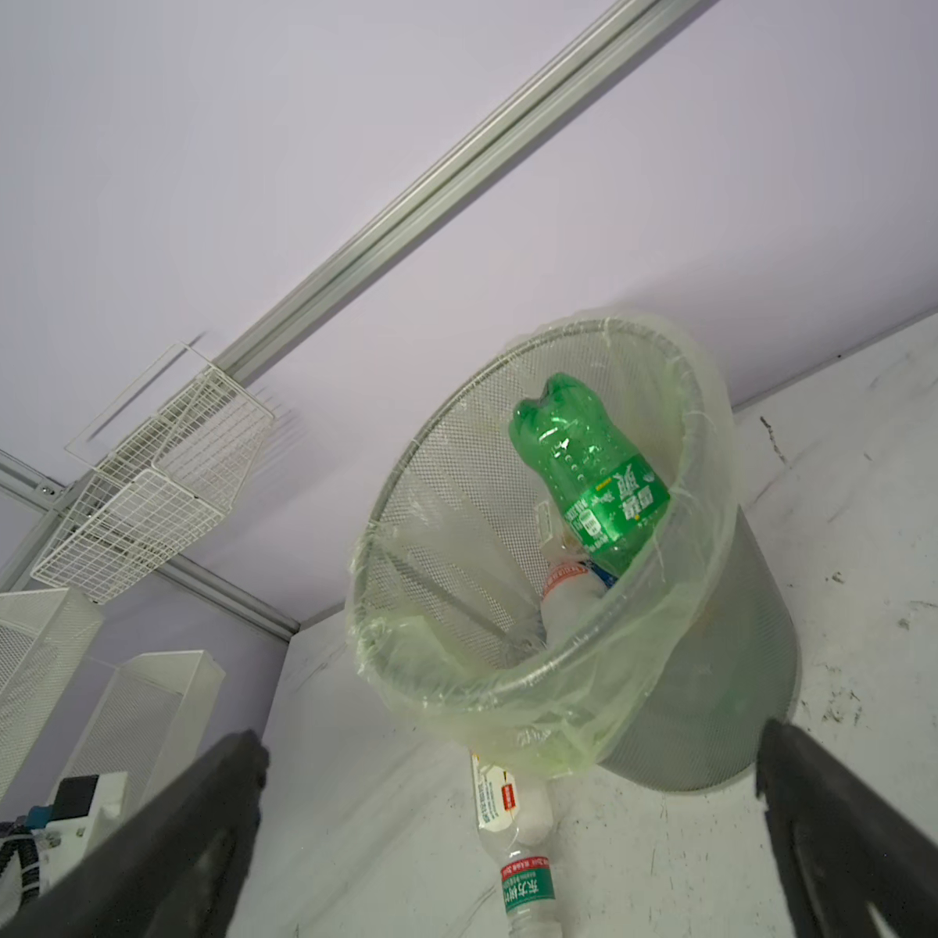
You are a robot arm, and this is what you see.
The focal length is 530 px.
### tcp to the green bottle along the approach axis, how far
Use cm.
21.1

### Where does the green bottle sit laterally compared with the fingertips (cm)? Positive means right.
5.3

